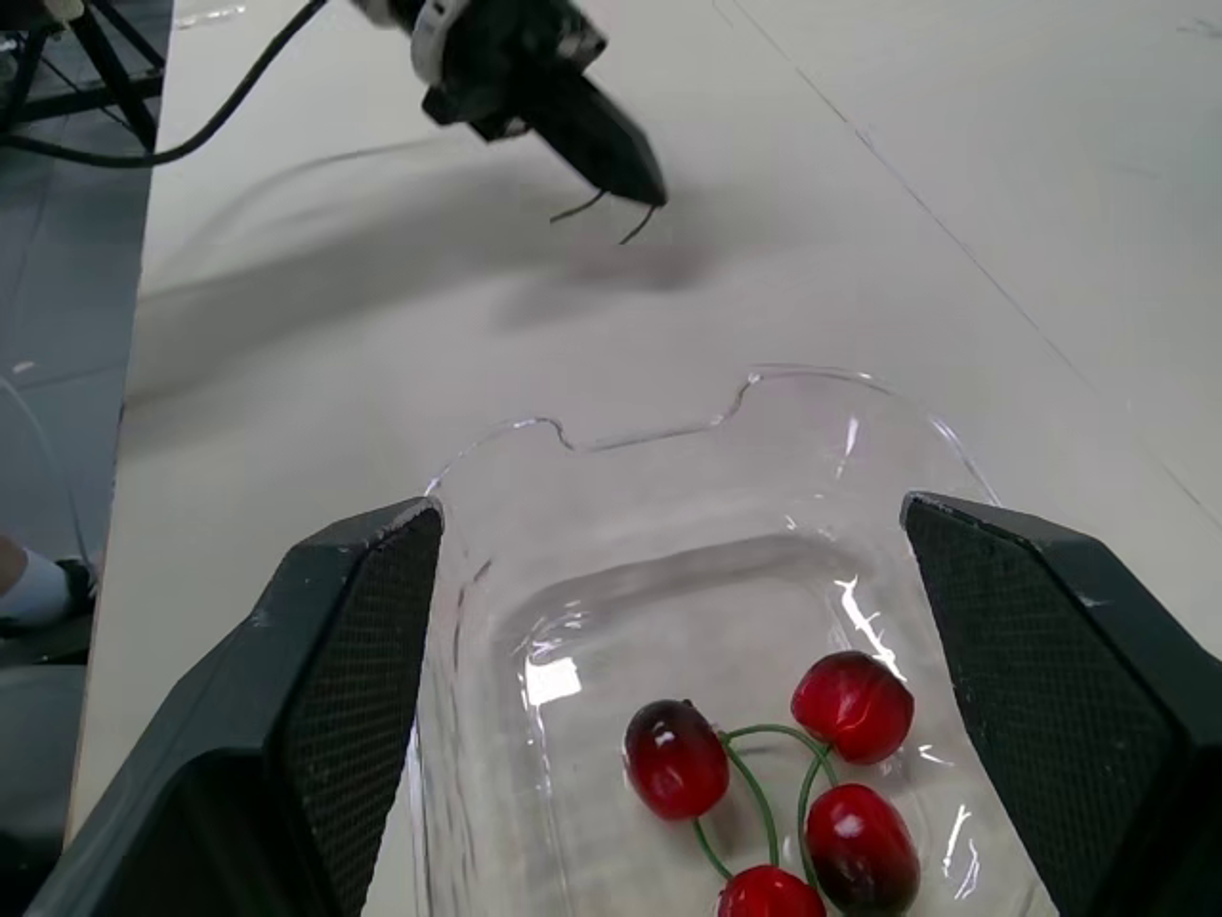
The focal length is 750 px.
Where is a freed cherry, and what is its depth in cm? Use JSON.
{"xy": [676, 759], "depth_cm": 20.0}
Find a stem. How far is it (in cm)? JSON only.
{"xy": [701, 839], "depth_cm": 21.0}
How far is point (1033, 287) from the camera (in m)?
0.338
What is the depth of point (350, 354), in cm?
33.1
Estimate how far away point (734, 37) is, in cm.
49.0
